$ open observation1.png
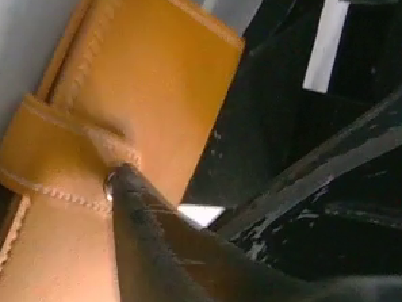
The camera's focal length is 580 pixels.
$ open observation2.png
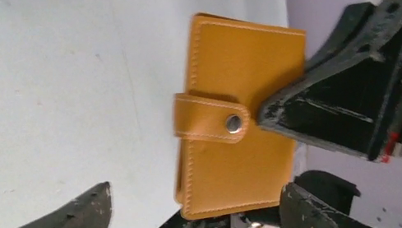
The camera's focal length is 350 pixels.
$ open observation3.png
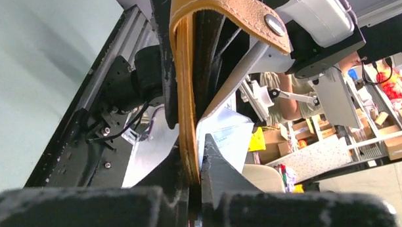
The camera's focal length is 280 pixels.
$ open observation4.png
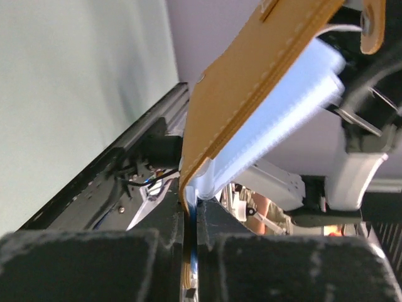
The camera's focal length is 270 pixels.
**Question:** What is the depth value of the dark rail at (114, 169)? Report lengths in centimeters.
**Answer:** 40cm.

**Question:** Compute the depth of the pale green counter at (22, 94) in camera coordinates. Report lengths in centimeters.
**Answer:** 26cm.

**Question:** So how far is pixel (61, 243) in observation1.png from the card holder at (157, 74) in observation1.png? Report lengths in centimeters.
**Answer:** 5cm.

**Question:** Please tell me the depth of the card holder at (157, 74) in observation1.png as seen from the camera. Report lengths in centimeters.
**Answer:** 16cm.

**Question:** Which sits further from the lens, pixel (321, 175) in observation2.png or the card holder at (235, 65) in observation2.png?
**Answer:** Pixel (321, 175) in observation2.png.

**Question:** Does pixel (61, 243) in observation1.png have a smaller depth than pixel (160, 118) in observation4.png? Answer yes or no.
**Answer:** Yes.

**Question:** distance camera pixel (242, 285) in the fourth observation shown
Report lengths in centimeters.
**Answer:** 3cm.

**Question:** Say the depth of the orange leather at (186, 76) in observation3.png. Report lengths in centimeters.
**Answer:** 10cm.

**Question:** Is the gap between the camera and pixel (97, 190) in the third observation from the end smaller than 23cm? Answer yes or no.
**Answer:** Yes.

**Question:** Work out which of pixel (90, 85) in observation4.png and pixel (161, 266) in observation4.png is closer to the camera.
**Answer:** Pixel (161, 266) in observation4.png.

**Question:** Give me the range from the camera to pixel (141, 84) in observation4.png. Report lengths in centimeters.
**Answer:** 50cm.

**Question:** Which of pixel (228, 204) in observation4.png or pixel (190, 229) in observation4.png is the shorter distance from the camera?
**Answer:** Pixel (190, 229) in observation4.png.

